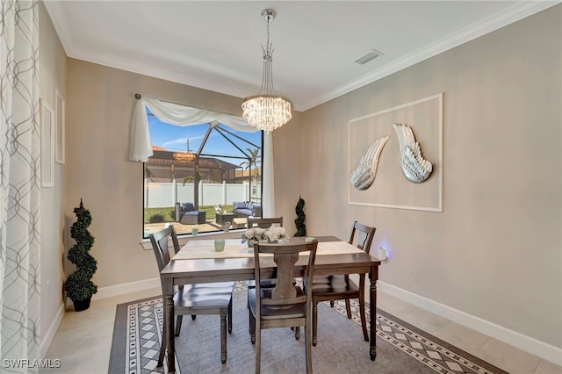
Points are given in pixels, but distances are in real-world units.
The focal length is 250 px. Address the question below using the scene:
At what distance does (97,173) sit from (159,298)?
1.71 m

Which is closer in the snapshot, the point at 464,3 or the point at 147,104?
the point at 464,3

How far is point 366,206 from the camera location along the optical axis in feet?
12.0

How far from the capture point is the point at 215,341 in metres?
2.26

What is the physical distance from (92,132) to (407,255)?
13.5 ft

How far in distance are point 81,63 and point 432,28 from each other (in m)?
3.90

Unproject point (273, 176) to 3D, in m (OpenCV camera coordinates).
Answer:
(-0.13, -0.18, 4.56)

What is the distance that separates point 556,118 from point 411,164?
1215 mm

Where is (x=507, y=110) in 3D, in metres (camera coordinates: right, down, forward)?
(2.04, -0.69, 2.30)

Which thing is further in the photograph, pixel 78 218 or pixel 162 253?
pixel 78 218

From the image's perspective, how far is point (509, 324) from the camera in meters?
2.27

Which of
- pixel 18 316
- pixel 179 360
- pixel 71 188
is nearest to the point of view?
pixel 18 316

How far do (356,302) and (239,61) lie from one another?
3298 millimetres

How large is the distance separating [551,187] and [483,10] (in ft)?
5.38

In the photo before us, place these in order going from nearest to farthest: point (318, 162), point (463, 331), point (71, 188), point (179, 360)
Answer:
point (179, 360) → point (463, 331) → point (71, 188) → point (318, 162)

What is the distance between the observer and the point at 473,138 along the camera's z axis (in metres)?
2.53

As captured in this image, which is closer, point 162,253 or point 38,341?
point 38,341

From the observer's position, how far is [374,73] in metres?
3.45

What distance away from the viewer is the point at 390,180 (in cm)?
331

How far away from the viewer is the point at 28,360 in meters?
1.48

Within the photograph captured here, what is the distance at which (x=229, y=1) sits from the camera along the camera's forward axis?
2.19 meters

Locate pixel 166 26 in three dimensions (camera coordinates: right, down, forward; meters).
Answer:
(-1.14, -1.60, 2.54)

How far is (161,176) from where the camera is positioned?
378 centimetres
